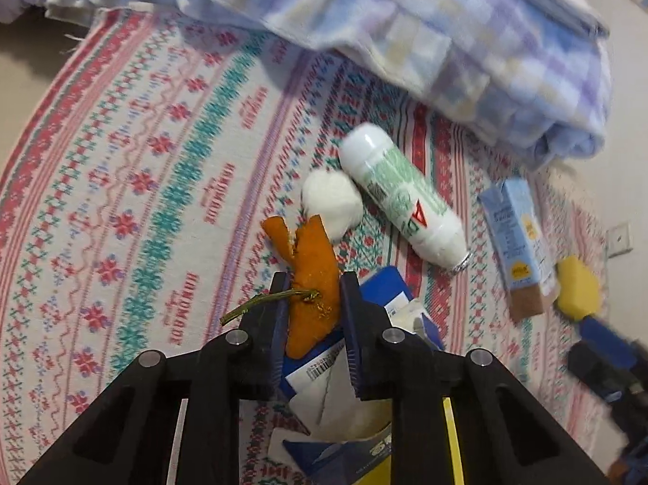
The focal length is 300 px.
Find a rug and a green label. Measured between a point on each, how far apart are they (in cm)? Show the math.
Rug: at (146, 182), depth ≈ 15.1 cm
Green label: at (401, 196), depth ≈ 18.1 cm
Gap across the image ≈ 14.8 cm
Depth gap = 18.1 - 15.1 = 3.0 cm
Distance = √(gap across the image² + depth gap²) = √(14.8² + 3.0²) = 15.1 cm
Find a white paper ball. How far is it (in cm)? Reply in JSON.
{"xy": [331, 196], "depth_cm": 18.3}
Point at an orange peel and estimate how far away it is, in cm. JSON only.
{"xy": [311, 257], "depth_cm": 12.0}
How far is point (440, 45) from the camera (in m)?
0.182
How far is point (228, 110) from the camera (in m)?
0.186
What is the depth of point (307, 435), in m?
0.131
